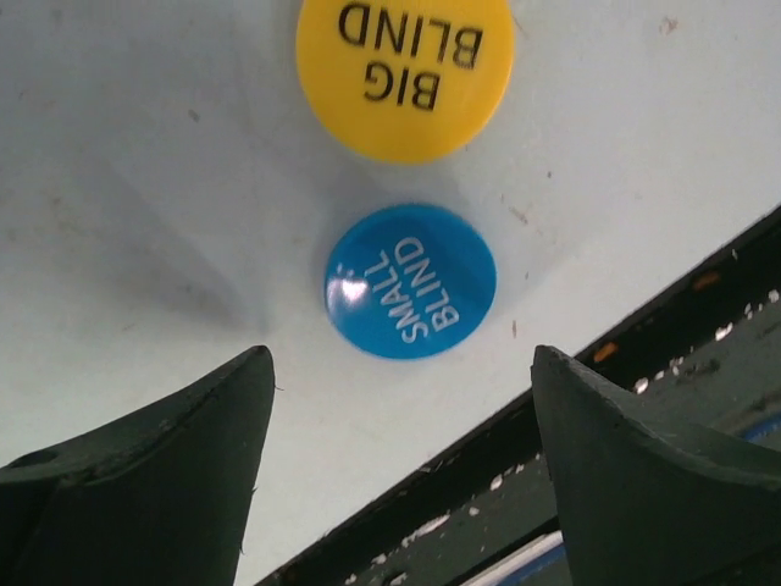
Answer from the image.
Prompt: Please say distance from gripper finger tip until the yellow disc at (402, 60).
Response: 8 cm

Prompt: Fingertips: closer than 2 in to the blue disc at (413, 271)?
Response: Yes

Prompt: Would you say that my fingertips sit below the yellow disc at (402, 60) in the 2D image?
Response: Yes

